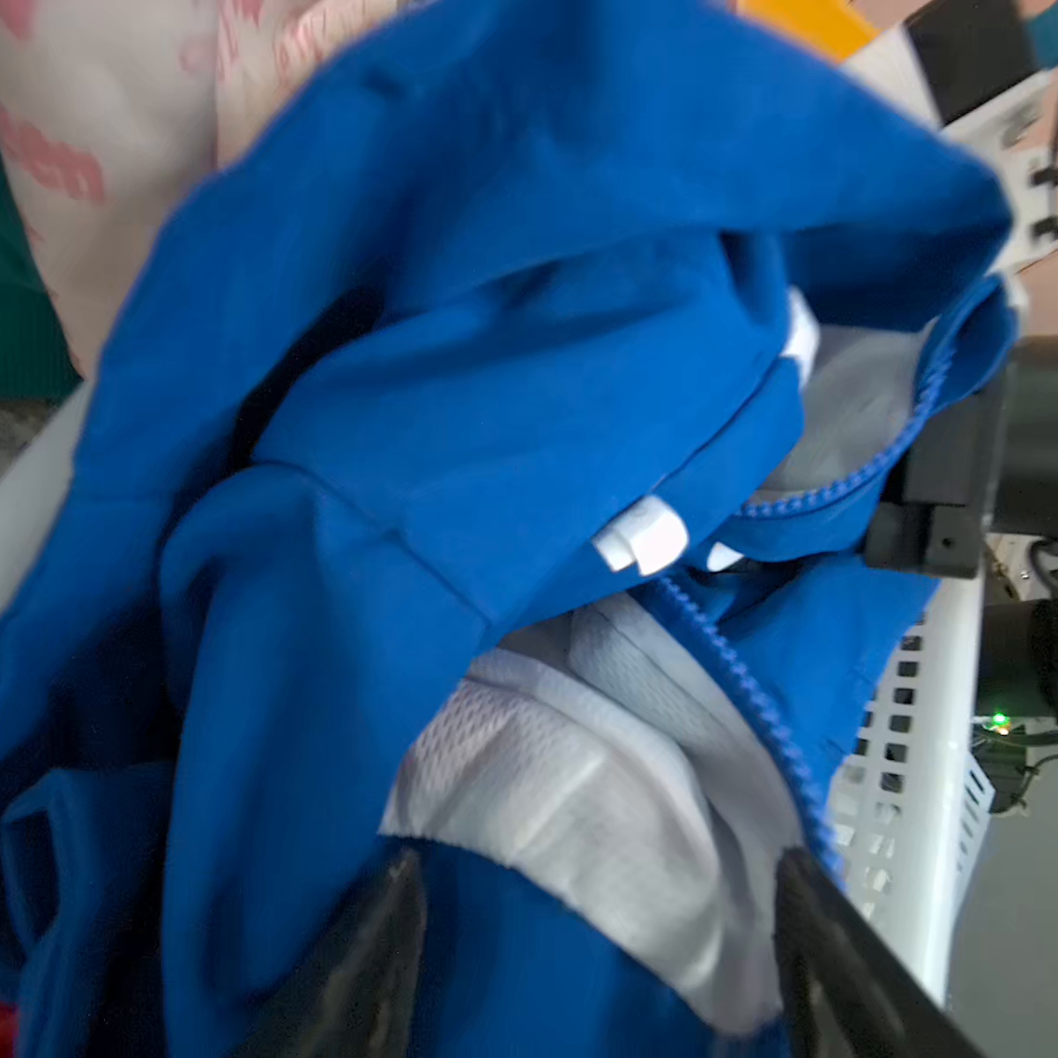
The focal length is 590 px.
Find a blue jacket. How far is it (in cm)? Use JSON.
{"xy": [450, 336], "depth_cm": 8.9}
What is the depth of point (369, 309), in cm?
9.7
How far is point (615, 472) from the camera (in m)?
0.092
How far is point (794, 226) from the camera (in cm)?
9.5
